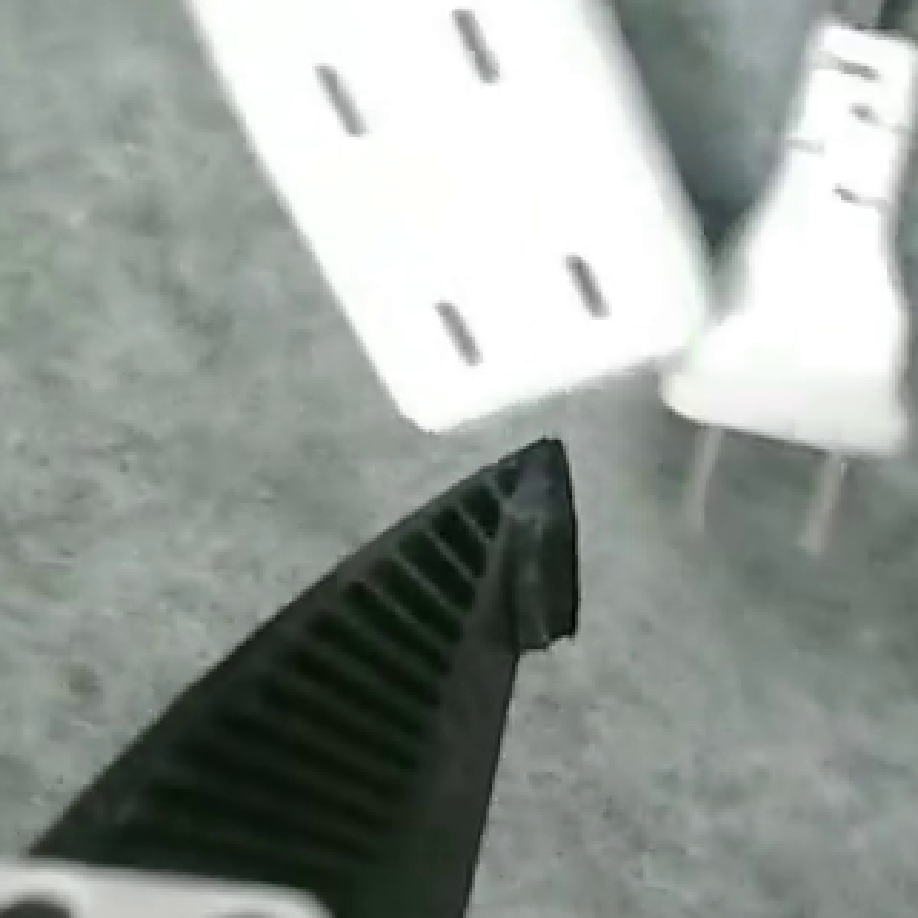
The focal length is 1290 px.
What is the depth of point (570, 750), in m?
0.17
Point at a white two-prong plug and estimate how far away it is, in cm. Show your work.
Pixel: (802, 358)
Opposite edges: (730, 250), (908, 327)
Span in pixels = √((908 − 730)² + (327 − 250)²) = 194 px
Actual span ≈ 2.1 cm
Distance = focal length × actual span / span in pixels = 1290 × 2.1 / 194 = 14.0 cm
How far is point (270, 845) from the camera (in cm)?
8.5
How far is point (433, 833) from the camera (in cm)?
9.3
